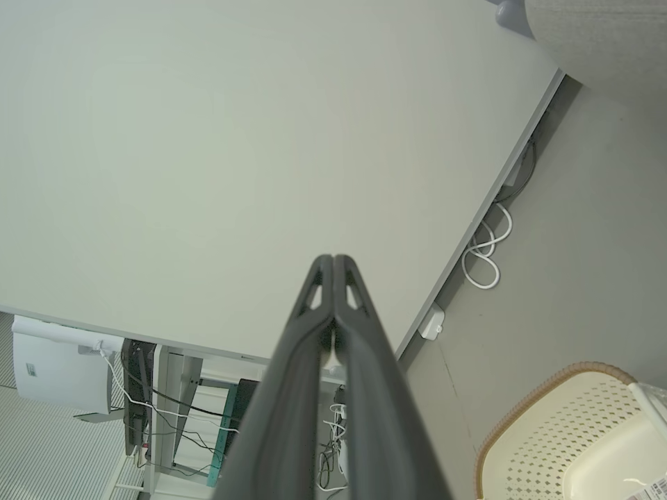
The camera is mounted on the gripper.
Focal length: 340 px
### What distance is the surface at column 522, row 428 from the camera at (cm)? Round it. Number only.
46

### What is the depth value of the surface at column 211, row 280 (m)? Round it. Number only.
0.84

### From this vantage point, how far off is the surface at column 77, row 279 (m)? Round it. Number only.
0.82

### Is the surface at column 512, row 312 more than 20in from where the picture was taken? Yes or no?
Yes.

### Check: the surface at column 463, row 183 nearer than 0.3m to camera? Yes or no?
No.

